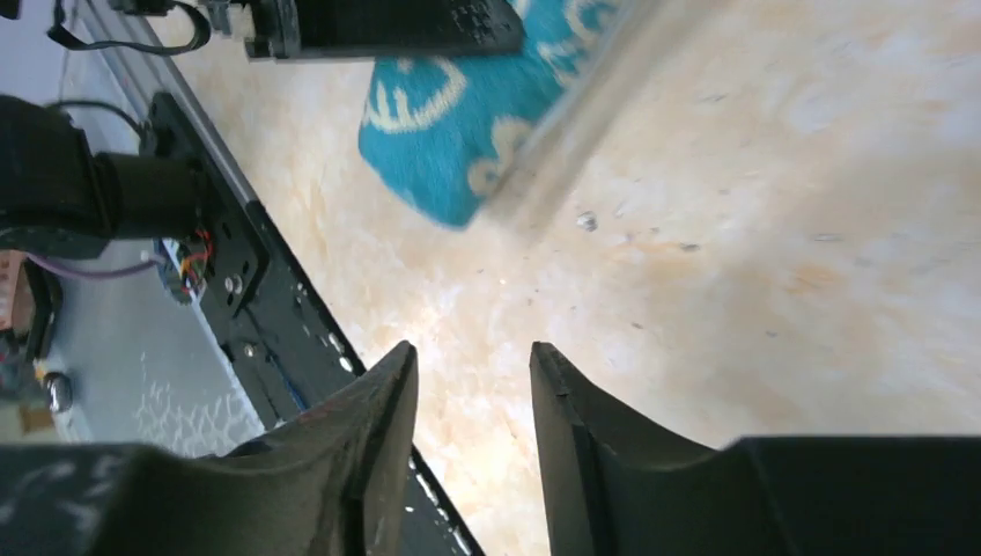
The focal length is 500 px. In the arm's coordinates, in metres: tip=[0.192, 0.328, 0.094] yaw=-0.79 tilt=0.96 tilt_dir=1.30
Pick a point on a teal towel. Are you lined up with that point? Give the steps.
Teal towel: at (455, 110)
Spot straight below the gripper: (588, 318)
Offset right in the image ≈ -0.032 m
Offset up in the image ≈ 0.081 m
Image right, in the arm's axes = (cos(yaw), sin(yaw)) = (cos(-0.79), sin(-0.79)) = (0.704, -0.710)
Image up, in the arm's axes = (-sin(yaw), cos(yaw)) = (0.710, 0.704)
Move = offset right × image right + offset up × image up = -0.032 × (0.704, -0.710) + 0.081 × (0.710, 0.704) = (0.035, 0.080) m
Goal = tip + move = (0.192, 0.328) + (0.035, 0.080) = (0.227, 0.408) m
Length of the move = √(0.035² + 0.080²) = 0.087 m
Lined up (within 0.02 m)? 0.087 ≥ 0.02, so no
